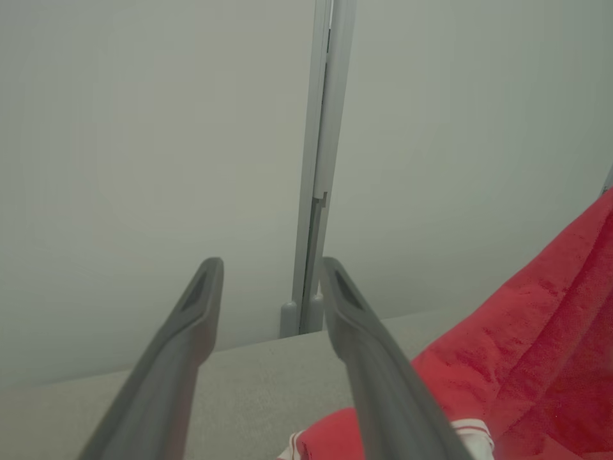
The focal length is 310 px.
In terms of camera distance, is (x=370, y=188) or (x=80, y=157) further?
(x=370, y=188)

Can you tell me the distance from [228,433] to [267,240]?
0.384 m

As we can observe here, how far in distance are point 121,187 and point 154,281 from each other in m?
0.178

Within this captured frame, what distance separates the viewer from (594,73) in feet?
2.693

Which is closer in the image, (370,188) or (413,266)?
(370,188)

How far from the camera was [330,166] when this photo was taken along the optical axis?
0.632m

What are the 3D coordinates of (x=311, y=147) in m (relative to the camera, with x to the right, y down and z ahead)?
(0.008, -0.156, 0.601)

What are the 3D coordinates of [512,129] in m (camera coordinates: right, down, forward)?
(0.485, -0.238, 0.783)

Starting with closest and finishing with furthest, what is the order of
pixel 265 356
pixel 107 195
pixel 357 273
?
pixel 265 356 → pixel 107 195 → pixel 357 273

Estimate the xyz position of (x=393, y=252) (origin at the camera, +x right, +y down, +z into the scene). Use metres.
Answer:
(0.207, 0.054, 0.773)

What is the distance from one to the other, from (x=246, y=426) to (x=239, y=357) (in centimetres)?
10.0

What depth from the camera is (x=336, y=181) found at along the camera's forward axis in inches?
25.45

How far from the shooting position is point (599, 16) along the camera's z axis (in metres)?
0.761

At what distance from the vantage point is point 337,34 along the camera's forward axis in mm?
556

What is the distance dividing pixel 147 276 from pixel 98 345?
0.168m

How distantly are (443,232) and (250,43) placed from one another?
61.5cm

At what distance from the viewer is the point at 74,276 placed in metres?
0.482

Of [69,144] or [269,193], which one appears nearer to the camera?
[69,144]

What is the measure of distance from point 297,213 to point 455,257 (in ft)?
1.593

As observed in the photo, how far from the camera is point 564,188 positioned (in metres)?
0.942

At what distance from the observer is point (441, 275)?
2.858 ft

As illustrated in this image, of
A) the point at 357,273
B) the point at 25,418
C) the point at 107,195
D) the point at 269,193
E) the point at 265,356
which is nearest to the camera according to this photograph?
the point at 25,418

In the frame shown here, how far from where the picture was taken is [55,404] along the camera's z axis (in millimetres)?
276
